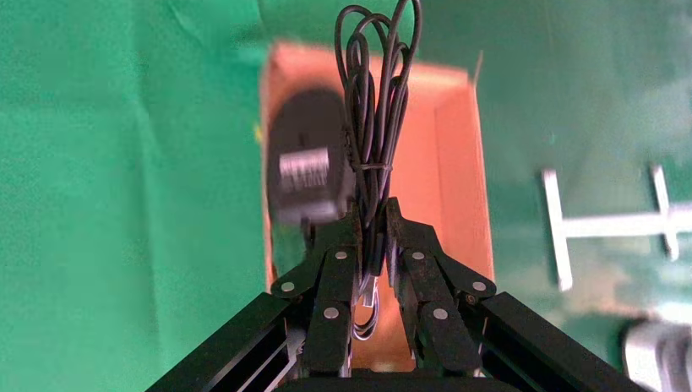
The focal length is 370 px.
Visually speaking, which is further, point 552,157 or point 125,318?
point 552,157

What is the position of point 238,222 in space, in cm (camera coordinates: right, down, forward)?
(-7.9, 2.0, 27.1)

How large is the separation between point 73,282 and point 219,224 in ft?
0.302

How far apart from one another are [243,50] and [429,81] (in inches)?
6.30

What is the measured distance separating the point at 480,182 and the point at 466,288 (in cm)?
24.3

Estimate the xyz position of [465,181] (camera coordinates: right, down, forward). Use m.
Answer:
(0.109, -0.013, 0.333)

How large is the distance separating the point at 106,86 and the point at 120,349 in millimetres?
170

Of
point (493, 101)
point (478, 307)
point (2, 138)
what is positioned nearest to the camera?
point (478, 307)

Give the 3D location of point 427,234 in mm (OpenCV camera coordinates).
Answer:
(27, 13, 122)

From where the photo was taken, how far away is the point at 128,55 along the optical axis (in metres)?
0.250

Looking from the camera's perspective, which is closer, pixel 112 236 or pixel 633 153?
pixel 112 236

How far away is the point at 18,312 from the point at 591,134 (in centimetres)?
62.4

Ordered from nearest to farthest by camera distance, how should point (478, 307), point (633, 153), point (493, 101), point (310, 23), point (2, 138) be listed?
point (478, 307), point (2, 138), point (310, 23), point (493, 101), point (633, 153)

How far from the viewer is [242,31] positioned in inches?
11.28

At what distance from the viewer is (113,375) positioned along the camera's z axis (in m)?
0.226

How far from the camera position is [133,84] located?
9.83 inches

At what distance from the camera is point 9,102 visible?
21.9 centimetres

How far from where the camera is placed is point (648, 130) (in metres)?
0.583

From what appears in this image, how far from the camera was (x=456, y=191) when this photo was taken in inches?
13.37

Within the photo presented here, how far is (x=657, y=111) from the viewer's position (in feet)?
1.983

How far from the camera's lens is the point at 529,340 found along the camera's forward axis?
81 millimetres

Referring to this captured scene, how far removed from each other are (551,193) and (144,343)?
0.450m

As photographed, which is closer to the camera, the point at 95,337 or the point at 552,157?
the point at 95,337
